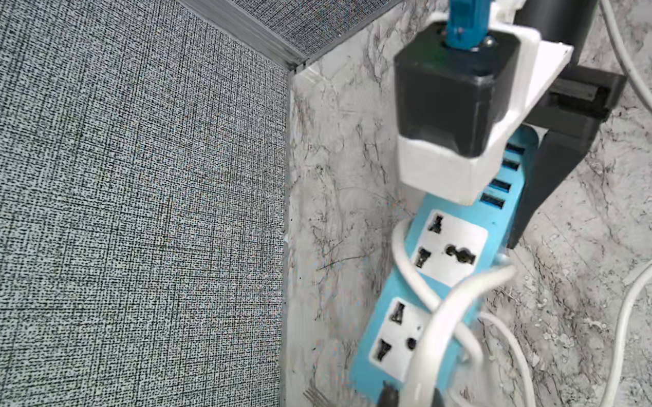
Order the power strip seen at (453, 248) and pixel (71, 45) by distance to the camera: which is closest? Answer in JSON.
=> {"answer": "power strip seen at (453, 248)"}
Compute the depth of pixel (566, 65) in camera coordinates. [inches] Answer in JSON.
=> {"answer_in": 5.6}
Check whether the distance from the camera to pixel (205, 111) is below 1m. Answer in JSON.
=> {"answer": true}
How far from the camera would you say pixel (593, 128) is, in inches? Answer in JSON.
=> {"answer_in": 5.3}
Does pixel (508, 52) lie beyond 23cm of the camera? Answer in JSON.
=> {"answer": false}
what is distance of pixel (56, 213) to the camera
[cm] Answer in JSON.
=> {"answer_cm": 48.8}
